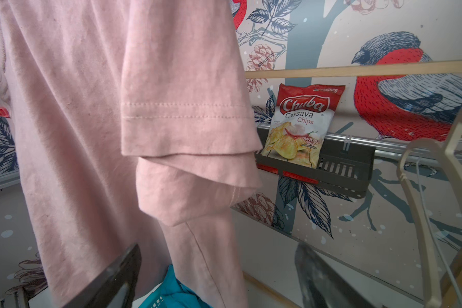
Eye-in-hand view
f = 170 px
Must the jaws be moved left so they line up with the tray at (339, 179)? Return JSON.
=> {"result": false}
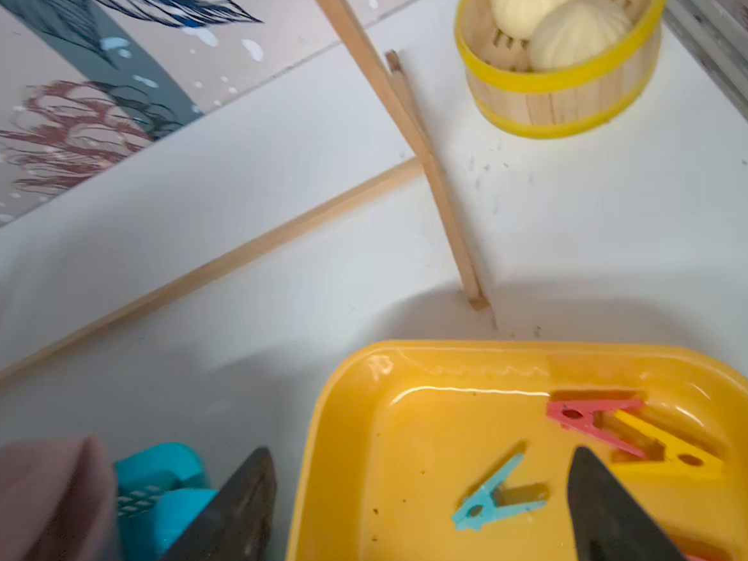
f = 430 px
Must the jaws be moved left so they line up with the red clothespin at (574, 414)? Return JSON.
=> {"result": false}
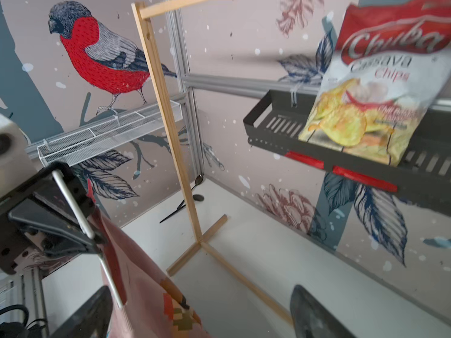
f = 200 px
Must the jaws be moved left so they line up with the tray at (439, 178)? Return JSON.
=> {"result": false}
